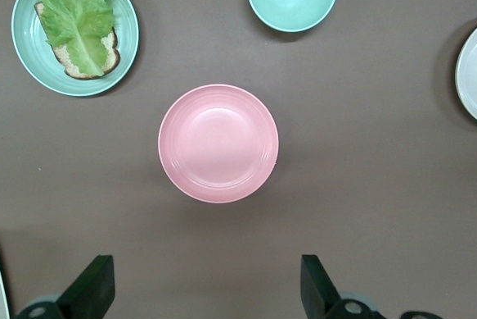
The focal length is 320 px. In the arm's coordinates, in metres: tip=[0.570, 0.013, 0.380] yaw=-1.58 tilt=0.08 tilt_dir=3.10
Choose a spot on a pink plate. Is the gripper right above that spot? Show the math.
Pink plate: pixel (218, 134)
Spot straight below the gripper: (223, 141)
Gap right in the picture ≈ -0.008 m
Gap up in the picture ≈ 0.011 m
Picture right, in the arm's axes = (cos(yaw), sin(yaw)) = (cos(-1.58), sin(-1.58)) = (-0.009, -1.000)
Picture up, in the arm's axes = (-sin(yaw), cos(yaw)) = (1.000, -0.009)
Move = gap right × picture right + gap up × picture up = -0.008 × (-0.009, -1.000) + 0.011 × (1.000, -0.009) = (0.011, 0.008) m
Target = tip + move = (0.570, 0.013) + (0.011, 0.008) = (0.581, 0.021) m
Length of the move = √(0.011² + 0.008²) = 0.014 m
Lined up (within 0.02 m)? 0.014 < 0.02, so yes
